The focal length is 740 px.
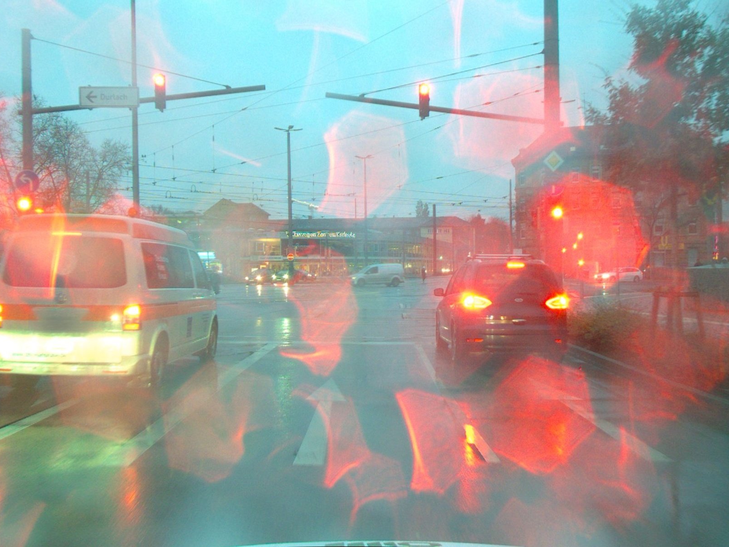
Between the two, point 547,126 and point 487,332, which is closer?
point 487,332

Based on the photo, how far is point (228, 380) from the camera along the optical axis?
10173mm

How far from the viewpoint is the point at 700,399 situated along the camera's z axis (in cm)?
905

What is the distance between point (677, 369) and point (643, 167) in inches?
115

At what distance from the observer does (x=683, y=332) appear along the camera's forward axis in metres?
13.2

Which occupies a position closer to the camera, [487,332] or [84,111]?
[487,332]

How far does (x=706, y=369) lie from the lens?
1015 cm

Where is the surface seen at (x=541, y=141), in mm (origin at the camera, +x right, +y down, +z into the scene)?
(4772, -3385, 19940)

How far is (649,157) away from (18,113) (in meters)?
14.9

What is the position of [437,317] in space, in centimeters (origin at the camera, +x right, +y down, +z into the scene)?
(117, 69, 1194)

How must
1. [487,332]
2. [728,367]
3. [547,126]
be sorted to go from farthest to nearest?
[547,126] → [487,332] → [728,367]

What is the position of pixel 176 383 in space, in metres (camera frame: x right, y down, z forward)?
(-2.17, 1.20, 8.42)

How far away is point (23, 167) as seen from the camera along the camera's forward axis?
18.4 meters

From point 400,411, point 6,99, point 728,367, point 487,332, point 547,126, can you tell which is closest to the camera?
point 400,411

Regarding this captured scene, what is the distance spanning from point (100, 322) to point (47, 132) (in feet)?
39.1

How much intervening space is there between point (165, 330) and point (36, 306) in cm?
146

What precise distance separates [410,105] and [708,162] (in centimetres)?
996

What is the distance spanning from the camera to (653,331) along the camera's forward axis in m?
12.5

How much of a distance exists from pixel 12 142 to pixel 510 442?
14.1 meters

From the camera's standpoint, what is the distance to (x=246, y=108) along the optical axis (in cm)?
1952

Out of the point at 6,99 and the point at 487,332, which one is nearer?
the point at 487,332

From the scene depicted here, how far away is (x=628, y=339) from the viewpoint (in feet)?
46.8

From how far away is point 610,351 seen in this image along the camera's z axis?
13591mm
